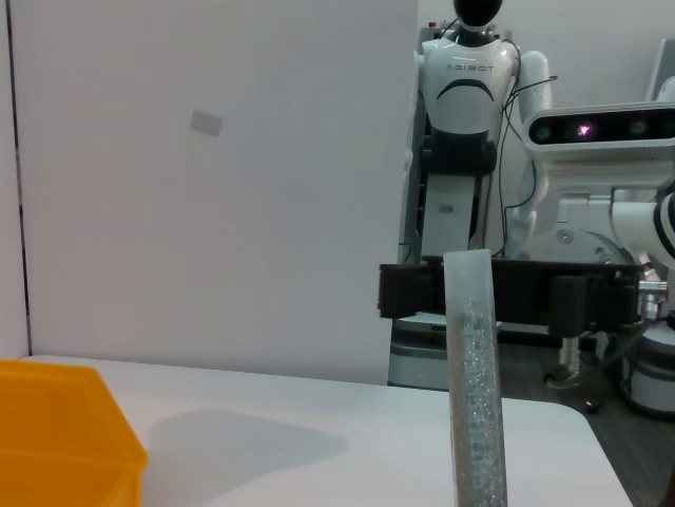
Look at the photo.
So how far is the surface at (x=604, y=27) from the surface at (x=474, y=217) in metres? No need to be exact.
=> 0.8 meters
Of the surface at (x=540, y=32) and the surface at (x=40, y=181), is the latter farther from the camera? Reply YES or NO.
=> NO
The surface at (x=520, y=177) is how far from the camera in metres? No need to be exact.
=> 2.2 meters
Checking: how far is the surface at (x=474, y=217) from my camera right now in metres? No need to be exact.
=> 2.4 meters
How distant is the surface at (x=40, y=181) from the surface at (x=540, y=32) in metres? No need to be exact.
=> 2.1 meters
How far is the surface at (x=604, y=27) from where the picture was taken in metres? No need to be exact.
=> 2.3 meters
